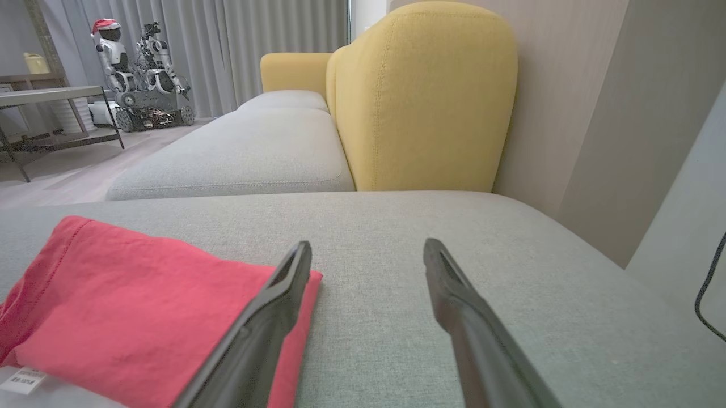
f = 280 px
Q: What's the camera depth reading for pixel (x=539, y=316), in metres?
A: It's roughly 0.240m from the lens.
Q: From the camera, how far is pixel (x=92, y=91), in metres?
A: Its depth is about 1.726m.
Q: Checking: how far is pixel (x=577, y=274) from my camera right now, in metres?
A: Roughly 0.297m.
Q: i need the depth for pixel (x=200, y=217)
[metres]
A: Somewhere near 0.370m.
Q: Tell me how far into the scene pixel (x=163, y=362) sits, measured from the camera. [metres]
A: 0.159m from the camera.
